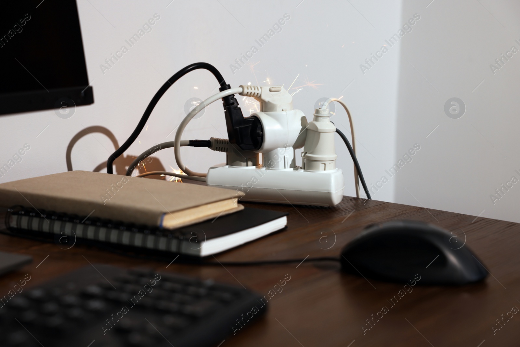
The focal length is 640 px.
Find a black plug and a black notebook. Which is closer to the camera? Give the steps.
Black plug: at (241, 125), depth ~ 65.8 cm
Black notebook: at (149, 235), depth ~ 49.9 cm
Compare the depths: 49.9 < 65.8
Closer: black notebook
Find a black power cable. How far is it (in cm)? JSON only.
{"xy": [154, 103], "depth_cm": 69.8}
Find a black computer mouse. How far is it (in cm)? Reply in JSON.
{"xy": [412, 255], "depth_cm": 45.2}
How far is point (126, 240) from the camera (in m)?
0.51
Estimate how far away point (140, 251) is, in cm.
50.6
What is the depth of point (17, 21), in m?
0.52
